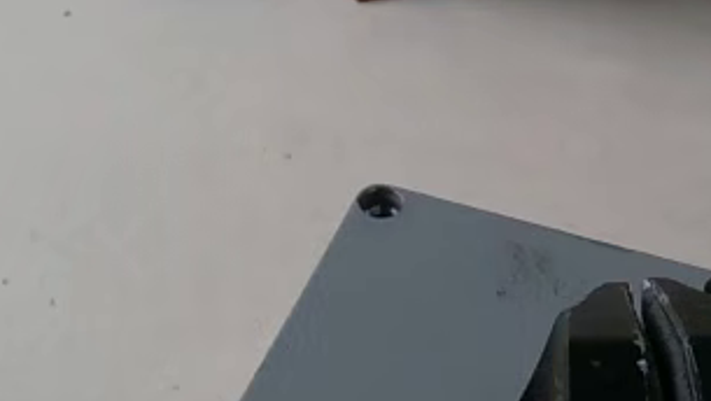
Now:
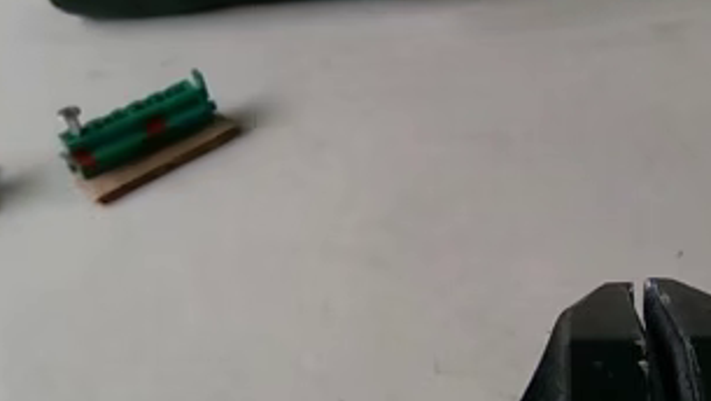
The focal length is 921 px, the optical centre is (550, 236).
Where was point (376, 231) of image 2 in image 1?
[617, 87]
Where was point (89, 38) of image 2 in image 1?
out of view
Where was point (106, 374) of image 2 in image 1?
[358, 142]
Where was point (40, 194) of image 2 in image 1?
out of view
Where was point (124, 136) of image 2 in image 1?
out of view
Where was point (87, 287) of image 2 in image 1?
[344, 66]
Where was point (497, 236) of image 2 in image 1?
out of view
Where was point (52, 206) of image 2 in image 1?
out of view
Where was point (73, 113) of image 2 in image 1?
out of view
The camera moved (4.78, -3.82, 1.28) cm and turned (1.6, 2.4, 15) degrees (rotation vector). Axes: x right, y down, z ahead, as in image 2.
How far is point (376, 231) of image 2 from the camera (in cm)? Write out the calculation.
In image 1: (617, 87)
Lens distortion: small
Without the rotation = (617, 87) rotated by (-1.6, -2.4, -15) degrees = (541, 106)
Shift in x = 541 − 376 = 165 px
Pixels from centre = 541 − 550 = -9 px
Depth = (focal length × move right − pixels from centre × move ahead) ÷ shift = (921 × 4.78 − (-9) × 1.28) ÷ 165 = (4402.38 − (-11.52)) ÷ 165 = 4413.9 ÷ 165 = 26.8 cm
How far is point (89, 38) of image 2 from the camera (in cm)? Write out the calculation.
In image 1: out of view, so can't triangulate
Estimated depth ≈ 34.2 cm
